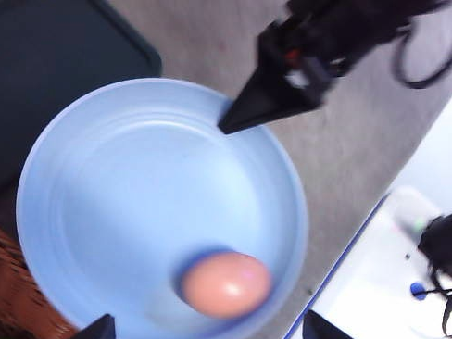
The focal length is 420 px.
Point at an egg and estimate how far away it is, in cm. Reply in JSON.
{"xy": [227, 284], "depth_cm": 26.8}
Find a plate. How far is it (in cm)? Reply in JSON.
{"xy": [134, 187], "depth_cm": 29.8}
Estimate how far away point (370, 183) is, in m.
0.49
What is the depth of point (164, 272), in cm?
29.0
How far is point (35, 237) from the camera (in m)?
0.26
